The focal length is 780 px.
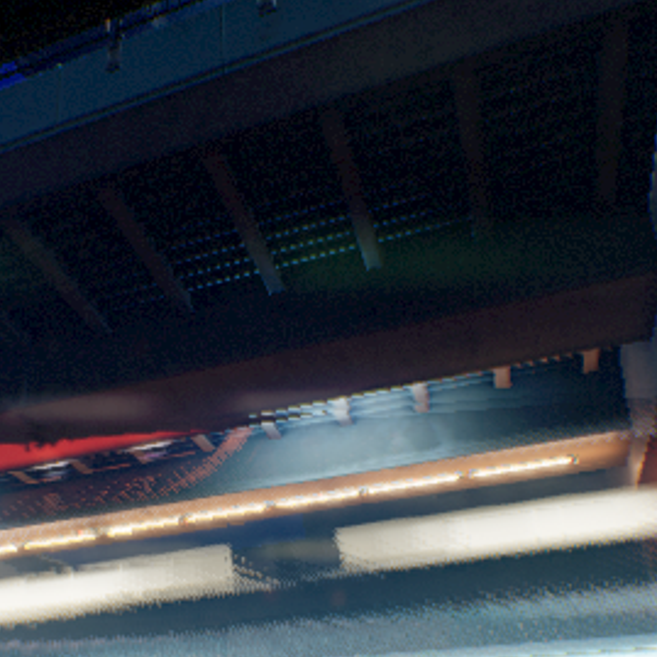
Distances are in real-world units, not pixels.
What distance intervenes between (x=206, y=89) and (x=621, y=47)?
5424 millimetres

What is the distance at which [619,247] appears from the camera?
13.1 meters

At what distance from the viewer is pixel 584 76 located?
471 inches

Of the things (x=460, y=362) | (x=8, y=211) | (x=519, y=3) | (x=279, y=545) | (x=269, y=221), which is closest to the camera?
(x=519, y=3)

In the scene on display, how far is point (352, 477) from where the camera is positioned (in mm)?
18886

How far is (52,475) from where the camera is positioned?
65.9 ft

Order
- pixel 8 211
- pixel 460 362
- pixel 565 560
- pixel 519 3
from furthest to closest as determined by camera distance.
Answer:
1. pixel 565 560
2. pixel 460 362
3. pixel 8 211
4. pixel 519 3

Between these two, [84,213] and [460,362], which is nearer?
[84,213]

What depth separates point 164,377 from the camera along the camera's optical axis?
14058mm

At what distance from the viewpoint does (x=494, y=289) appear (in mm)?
13253

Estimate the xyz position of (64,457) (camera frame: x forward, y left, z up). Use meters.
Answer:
(20.23, 7.19, -3.50)

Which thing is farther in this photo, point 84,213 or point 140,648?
point 140,648

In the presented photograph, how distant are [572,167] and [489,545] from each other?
2311cm

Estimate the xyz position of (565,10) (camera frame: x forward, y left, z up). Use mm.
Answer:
(10952, -2725, 3648)

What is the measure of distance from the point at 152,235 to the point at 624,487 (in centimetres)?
1280

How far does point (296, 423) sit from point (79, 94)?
30.1 feet

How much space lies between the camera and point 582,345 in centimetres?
1440

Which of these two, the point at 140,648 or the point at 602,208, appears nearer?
the point at 602,208

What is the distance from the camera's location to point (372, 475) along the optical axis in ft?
61.8

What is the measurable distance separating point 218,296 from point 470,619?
882 inches

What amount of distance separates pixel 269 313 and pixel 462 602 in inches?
876

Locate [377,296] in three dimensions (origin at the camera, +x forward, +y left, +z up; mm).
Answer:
(13744, -731, 416)

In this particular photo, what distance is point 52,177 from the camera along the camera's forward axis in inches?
480
